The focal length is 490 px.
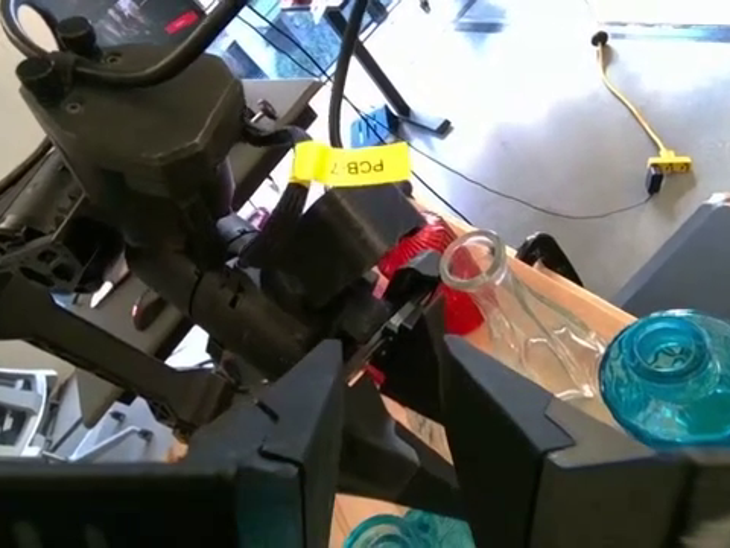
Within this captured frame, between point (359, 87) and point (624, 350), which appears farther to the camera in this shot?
point (359, 87)

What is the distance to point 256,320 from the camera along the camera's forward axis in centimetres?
21.1

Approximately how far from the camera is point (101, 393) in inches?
36.10

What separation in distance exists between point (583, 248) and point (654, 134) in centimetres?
47.0

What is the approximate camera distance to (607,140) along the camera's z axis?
1772mm

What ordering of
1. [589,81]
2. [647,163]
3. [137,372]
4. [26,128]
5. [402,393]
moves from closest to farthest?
1. [402,393]
2. [137,372]
3. [647,163]
4. [589,81]
5. [26,128]

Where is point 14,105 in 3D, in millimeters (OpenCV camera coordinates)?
(-1877, -899, 2539)

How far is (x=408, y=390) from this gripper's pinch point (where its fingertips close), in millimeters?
147

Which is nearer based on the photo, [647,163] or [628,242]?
[628,242]

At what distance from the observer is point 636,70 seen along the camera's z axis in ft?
6.151

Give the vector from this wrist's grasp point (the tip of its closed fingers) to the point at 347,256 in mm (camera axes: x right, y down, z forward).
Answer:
(-13, -25, 79)

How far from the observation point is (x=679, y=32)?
185.7cm

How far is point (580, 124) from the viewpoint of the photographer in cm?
189.7

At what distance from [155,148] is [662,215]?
1.633 meters

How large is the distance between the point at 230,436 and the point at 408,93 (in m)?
3.015

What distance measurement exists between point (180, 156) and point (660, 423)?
21.0 centimetres

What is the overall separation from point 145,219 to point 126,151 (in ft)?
0.124

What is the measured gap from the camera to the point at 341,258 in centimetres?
19.0

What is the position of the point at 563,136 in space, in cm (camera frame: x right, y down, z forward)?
(75.4, -52.6, 191.6)

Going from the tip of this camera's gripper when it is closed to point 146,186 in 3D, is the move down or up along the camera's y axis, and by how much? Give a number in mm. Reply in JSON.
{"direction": "up", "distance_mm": 50}

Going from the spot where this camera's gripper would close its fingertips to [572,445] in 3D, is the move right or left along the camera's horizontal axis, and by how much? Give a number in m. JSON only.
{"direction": "right", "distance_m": 0.020}

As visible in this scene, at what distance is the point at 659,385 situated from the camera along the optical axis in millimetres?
200

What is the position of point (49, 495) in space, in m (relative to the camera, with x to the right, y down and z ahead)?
(-0.022, 0.016, 0.034)

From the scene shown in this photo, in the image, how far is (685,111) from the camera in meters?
1.644

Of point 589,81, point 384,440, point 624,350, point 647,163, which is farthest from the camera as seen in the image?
point 589,81

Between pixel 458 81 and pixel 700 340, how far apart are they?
264.2 cm

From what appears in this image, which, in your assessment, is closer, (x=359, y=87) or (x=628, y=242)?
(x=628, y=242)
